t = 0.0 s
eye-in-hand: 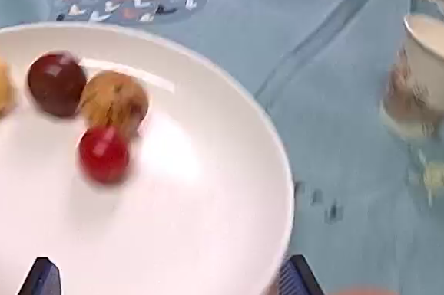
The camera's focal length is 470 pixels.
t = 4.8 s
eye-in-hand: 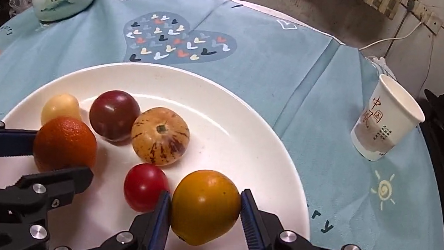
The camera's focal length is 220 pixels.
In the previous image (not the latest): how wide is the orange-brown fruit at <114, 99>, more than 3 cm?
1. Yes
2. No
1
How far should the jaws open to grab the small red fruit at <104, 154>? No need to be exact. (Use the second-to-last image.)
3 cm
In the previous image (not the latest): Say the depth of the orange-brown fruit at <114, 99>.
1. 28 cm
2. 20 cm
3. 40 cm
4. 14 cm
1
